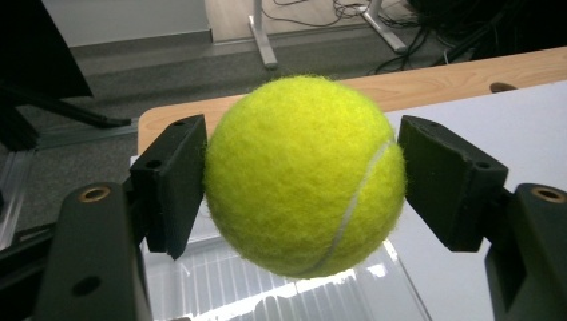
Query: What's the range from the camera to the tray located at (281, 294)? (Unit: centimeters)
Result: 23.5 centimeters from the camera.
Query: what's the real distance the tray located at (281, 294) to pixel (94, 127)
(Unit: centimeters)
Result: It's about 129.3 centimeters.
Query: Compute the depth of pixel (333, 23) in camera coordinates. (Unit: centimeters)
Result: Somewhere near 192.2 centimeters.
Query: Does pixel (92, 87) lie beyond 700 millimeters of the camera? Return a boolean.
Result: true
